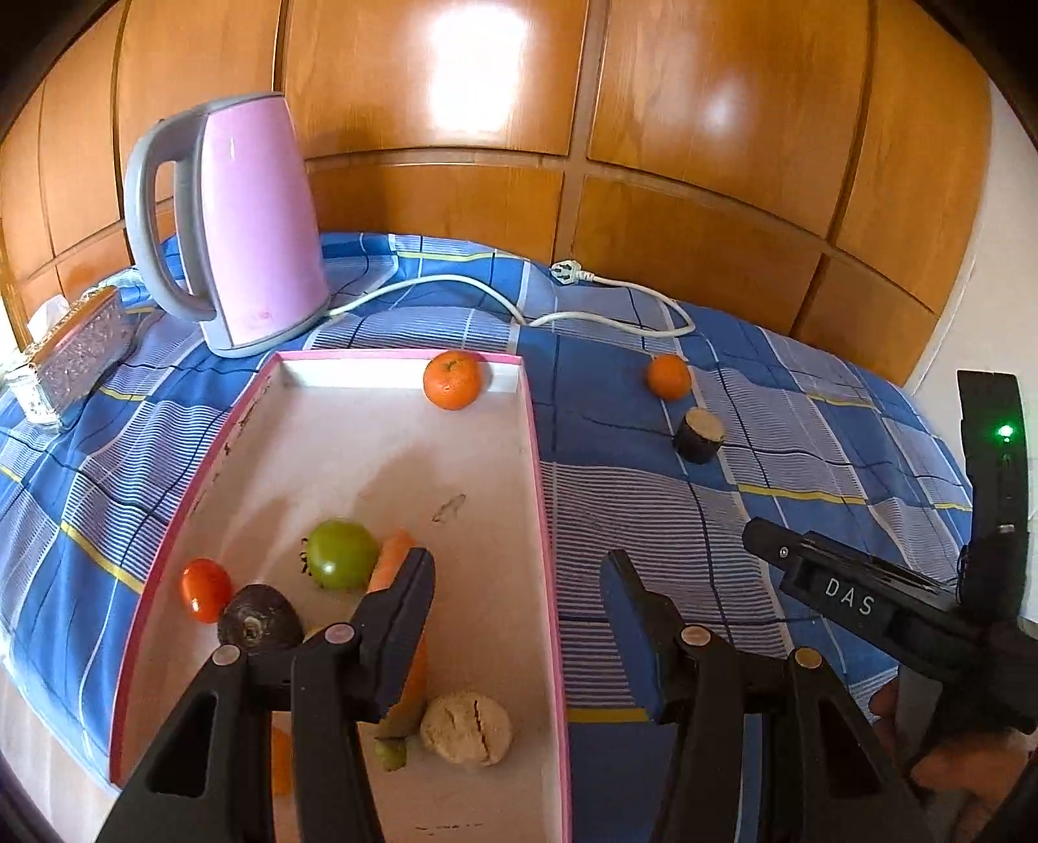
Width across the mandarin, please.
about 3.7 cm
Between the pink-rimmed tray and the dark round fruit, which is further from where the shot was taken?
the pink-rimmed tray
If you measured from the camera, would the mandarin or the red tomato at column 206, row 589 be closer?
the red tomato
Between the pink kettle and the green tomato at column 342, row 553, what's closest to the camera?
the green tomato
